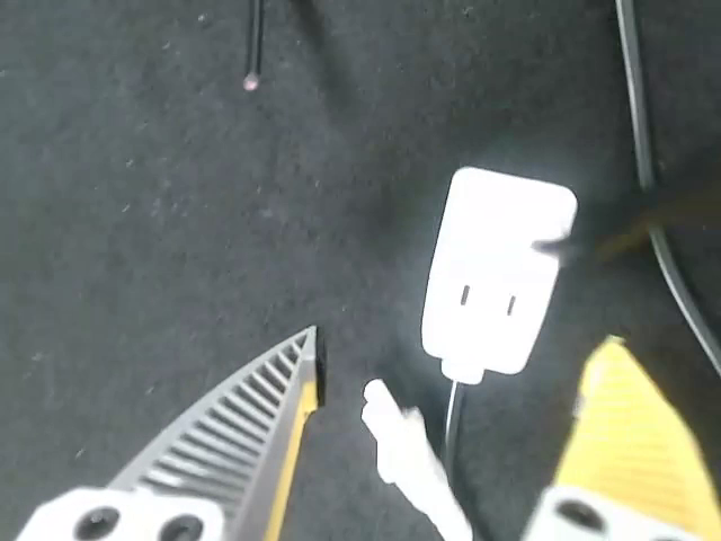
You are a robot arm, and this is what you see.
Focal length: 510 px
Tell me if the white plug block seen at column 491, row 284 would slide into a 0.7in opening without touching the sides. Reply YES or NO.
NO
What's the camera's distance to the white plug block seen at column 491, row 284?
5.2in
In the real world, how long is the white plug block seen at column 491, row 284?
2.3in
